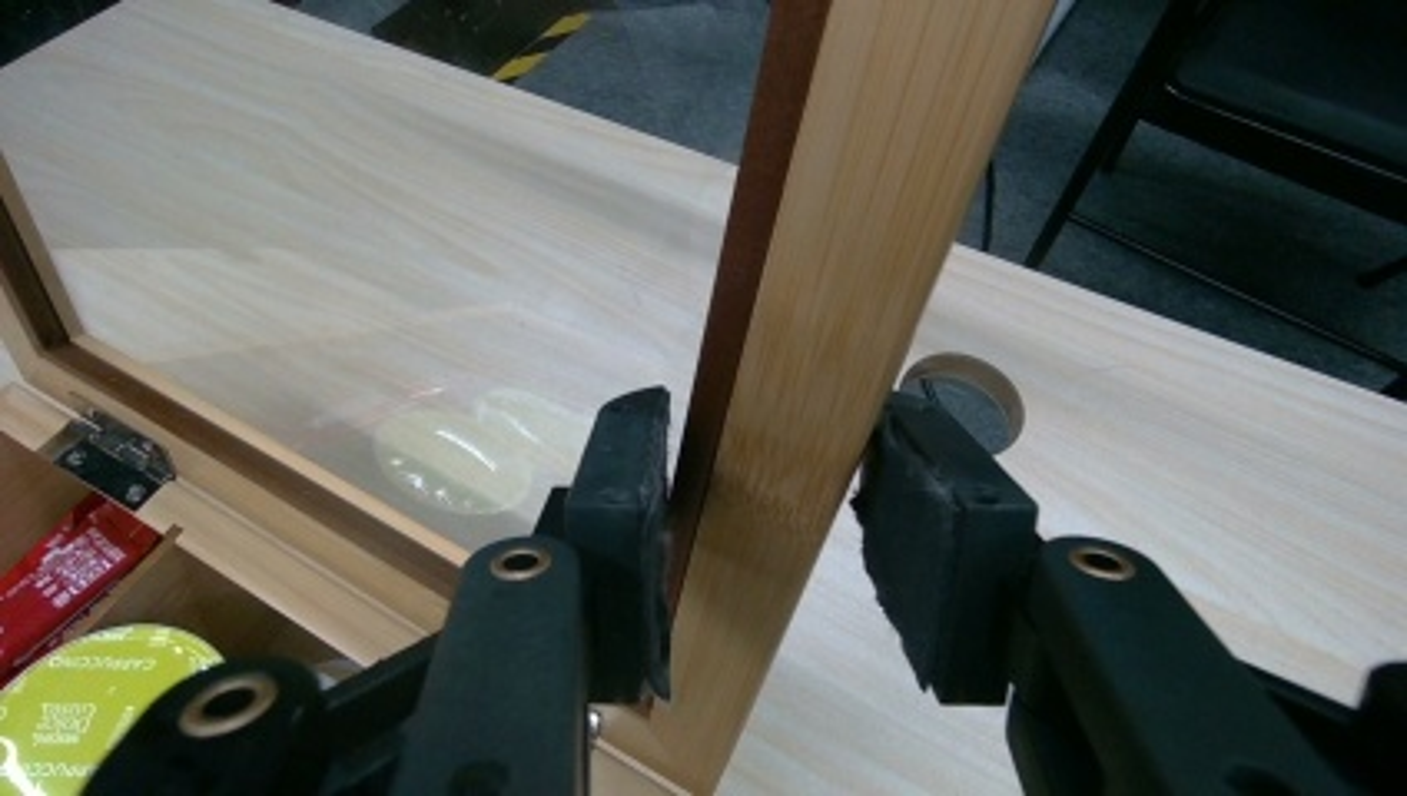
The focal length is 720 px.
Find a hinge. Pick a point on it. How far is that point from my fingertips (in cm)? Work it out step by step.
Where the fingertips would meet: pixel (759, 439), depth ≈ 11.2 cm
Hinge: pixel (121, 462), depth ≈ 19.4 cm
Ahead = object depth − fingertip depth = 19.4 − 11.2 = 8.2 cm
Right of the fingertips ≈ -16.7 cm
Down from the fingertips ≈ 1.1 cm
Distance = √(ahead² + right² + down²) = √(8.2² + (-16.7)² + 1.1²) = 18.6 cm
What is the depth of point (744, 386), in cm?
7.5
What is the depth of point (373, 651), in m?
0.167
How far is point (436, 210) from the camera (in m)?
0.349
